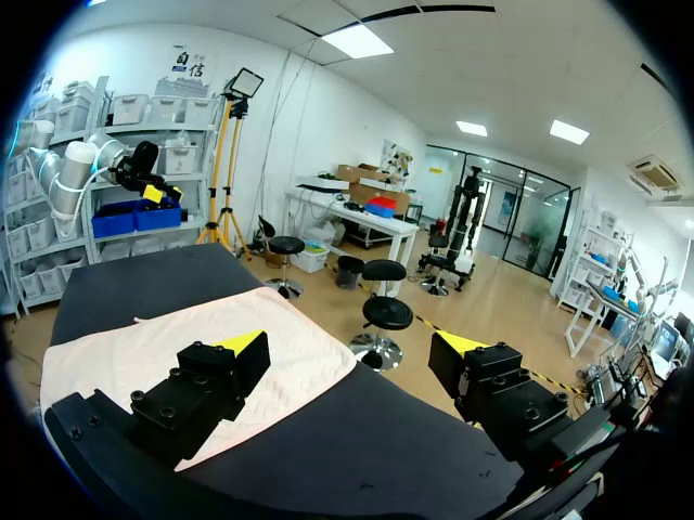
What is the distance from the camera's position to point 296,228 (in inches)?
113.52

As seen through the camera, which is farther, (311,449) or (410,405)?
(410,405)

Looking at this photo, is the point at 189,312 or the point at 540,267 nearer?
the point at 189,312

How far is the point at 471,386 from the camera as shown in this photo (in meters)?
0.07

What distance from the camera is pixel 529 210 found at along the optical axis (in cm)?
357.5

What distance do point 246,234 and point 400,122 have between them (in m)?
3.48

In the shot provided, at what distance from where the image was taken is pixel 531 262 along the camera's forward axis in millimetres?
3679

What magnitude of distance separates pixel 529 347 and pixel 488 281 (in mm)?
1508

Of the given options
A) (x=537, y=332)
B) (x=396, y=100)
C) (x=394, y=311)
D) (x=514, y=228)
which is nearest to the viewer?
(x=394, y=311)

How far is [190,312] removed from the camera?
43.1 centimetres

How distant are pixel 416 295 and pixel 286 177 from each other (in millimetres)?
2050

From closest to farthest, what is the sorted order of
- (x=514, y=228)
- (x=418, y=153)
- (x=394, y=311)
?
(x=394, y=311), (x=514, y=228), (x=418, y=153)

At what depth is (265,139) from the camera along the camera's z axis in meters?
2.19

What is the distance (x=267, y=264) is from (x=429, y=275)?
1.96 m

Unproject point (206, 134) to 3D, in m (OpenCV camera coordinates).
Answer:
(-1.355, -1.143, 1.576)

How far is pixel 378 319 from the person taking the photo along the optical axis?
4.058ft

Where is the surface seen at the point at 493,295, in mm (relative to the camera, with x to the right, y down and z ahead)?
(1842, 487, 2542)

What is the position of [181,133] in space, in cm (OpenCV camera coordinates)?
(-147.7, -107.3, 133.9)

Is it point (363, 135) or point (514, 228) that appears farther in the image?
point (514, 228)

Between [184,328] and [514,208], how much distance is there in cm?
518.2

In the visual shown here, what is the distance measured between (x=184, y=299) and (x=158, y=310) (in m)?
0.08

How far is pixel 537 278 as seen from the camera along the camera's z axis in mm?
3447

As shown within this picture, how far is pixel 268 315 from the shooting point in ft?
1.64
